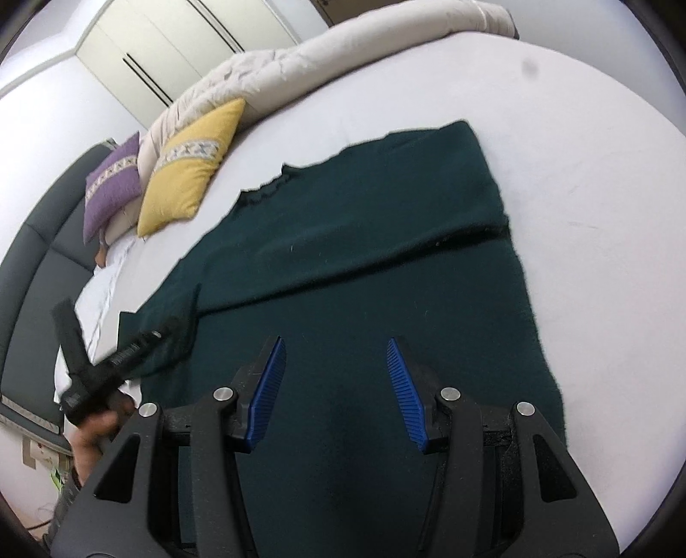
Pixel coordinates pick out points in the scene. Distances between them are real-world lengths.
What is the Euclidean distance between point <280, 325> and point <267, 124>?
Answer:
22.9 inches
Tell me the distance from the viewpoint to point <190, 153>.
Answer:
19.9 inches
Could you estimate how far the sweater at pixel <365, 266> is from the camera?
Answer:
6.8 inches
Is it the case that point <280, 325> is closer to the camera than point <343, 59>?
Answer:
Yes
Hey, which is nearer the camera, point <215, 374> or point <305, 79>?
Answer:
Point <215, 374>
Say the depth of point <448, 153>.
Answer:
6.9 inches
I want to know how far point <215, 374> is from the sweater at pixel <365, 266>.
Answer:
6.1 inches
